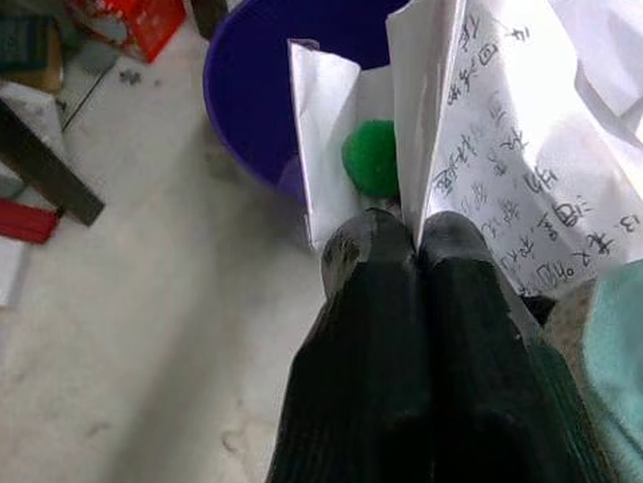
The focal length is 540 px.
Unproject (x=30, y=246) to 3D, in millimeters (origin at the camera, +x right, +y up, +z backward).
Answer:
(-402, -6, -791)

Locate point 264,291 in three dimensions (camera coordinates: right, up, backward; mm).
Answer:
(-81, -69, -789)

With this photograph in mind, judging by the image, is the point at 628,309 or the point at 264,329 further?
the point at 264,329

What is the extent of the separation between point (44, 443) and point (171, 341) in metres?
0.185

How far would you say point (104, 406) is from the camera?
0.731 metres

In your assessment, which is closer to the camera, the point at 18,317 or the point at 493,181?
the point at 493,181

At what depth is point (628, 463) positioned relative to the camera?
0.317 meters

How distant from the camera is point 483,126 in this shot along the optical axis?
11.0 centimetres

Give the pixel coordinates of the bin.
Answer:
[261, 62]

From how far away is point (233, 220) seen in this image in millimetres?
824

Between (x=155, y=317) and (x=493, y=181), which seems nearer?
(x=493, y=181)

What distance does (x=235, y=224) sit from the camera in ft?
2.696

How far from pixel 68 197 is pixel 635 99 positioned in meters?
0.731

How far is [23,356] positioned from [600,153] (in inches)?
31.38

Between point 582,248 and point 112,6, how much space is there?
84.4cm

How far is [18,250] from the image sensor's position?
2.534 ft

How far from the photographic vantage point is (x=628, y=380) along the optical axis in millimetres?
351

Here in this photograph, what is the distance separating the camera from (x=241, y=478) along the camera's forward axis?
0.706 meters
